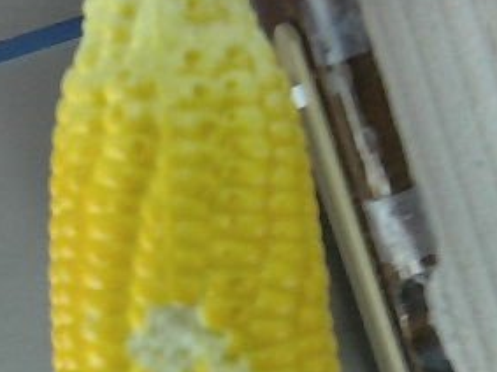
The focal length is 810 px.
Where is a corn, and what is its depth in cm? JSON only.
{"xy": [188, 272], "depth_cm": 11.5}
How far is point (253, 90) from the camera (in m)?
0.117
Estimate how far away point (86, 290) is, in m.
0.121
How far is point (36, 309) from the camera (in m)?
0.428
